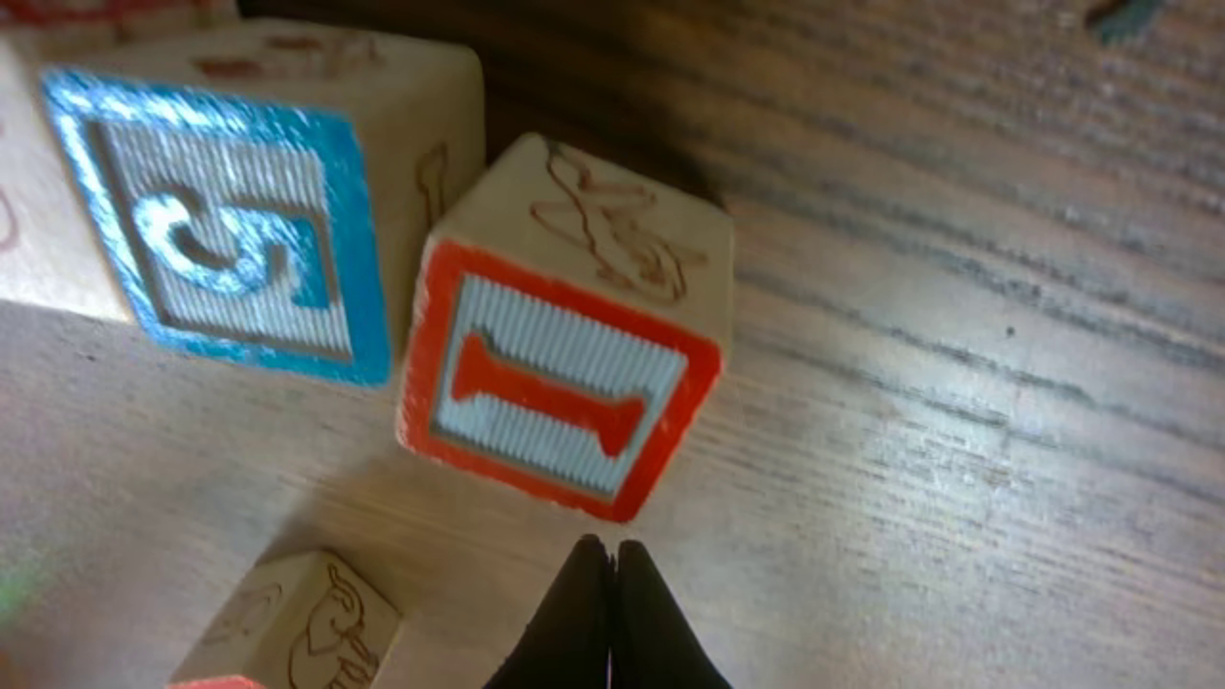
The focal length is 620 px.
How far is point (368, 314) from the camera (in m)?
0.062
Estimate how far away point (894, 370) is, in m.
0.090
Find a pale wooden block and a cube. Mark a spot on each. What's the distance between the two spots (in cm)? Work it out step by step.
Pale wooden block: at (299, 634), depth ≈ 13.1 cm
Cube: at (571, 337), depth ≈ 5.9 cm
Offset across the image ≈ 8.8 cm
Depth offset = 13.1 - 5.9 = 7.2 cm
Straight-line distance = sqrt(offset across the image^2 + depth offset^2) = sqrt(8.8^2 + 7.2^2) = 11.4 cm
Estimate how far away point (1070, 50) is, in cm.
6.5
